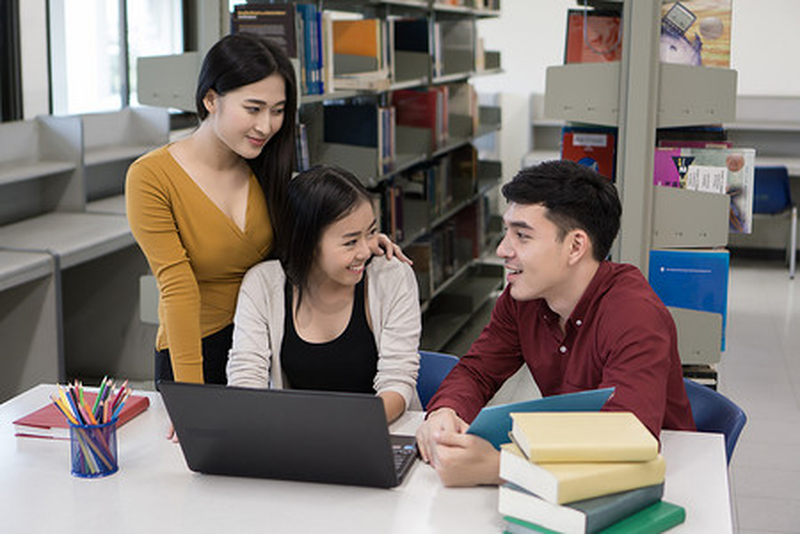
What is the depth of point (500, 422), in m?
1.48
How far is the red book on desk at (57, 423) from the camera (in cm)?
184.5
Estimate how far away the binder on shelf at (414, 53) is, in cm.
487.9
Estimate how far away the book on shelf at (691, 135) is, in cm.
323.2
